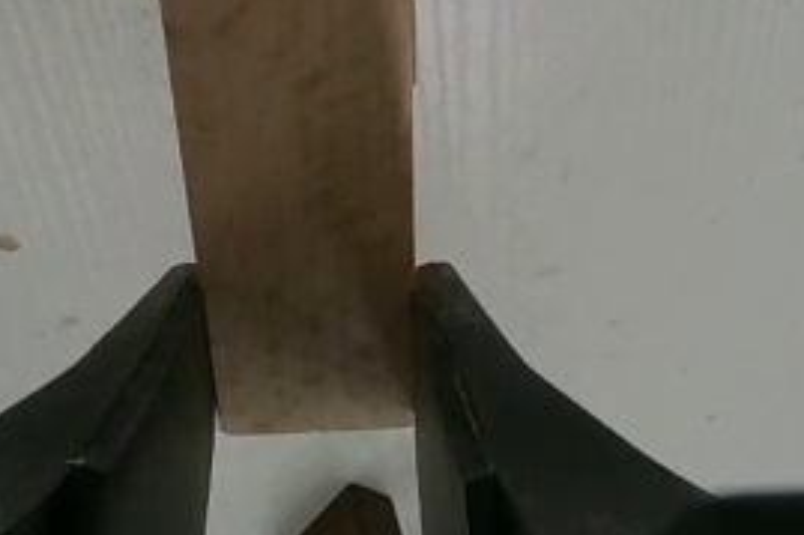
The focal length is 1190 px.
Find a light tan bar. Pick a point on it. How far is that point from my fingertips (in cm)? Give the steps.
Where the fingertips would meet: at (317, 290), depth ≈ 14.9 cm
Light tan bar: at (285, 70), depth ≈ 11.9 cm
Forward = object depth − fingertip depth = 11.9 − 14.9 = -3.0 cm
Right of the fingertips ≈ -0.2 cm
Down from the fingertips ≈ -2.6 cm
Distance = √(forward² + right² + down²) = √((-3.0)² + (-0.2)² + (-2.6)²) = 4.0 cm
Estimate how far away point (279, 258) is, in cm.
13.2
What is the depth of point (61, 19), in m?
0.219
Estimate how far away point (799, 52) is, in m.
0.256
